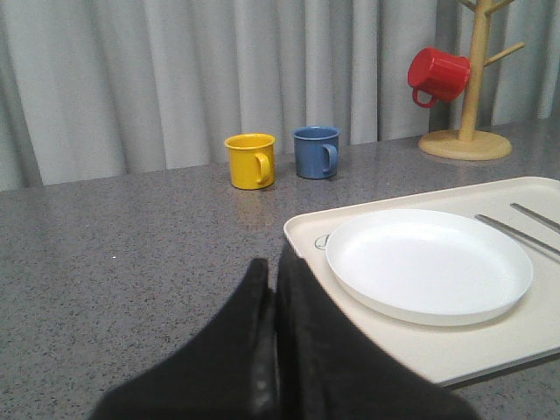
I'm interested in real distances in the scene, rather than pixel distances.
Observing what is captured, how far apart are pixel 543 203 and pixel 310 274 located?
0.541m

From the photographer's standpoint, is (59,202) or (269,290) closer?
(269,290)

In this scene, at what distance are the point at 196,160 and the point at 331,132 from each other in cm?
24.6

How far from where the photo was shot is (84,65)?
25.92 inches

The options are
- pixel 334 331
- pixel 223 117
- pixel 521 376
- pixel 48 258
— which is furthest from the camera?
pixel 223 117

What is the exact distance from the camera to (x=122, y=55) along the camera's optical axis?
686mm

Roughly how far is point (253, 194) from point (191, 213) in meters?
0.096

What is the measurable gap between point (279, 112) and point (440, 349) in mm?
540

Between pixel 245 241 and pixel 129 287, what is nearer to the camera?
pixel 129 287

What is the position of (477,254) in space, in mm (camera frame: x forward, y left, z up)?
(432, -196, -64)

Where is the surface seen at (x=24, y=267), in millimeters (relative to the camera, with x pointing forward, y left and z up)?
(468, 277, -83)

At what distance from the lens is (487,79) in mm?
861

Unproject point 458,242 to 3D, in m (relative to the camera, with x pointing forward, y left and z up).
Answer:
(0.455, -0.187, -0.055)

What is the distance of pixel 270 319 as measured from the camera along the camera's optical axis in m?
0.094

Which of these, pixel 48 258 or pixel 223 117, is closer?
pixel 48 258

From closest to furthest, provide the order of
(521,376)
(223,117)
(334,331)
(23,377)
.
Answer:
1. (334,331)
2. (521,376)
3. (23,377)
4. (223,117)

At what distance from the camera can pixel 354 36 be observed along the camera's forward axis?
763 mm

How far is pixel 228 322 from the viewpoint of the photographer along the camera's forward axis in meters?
0.081

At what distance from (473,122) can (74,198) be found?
66.4 centimetres

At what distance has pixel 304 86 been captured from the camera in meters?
0.782

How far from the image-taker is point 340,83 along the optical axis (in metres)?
0.793

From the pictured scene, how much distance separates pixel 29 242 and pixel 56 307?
0.530ft

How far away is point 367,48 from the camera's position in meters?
0.765
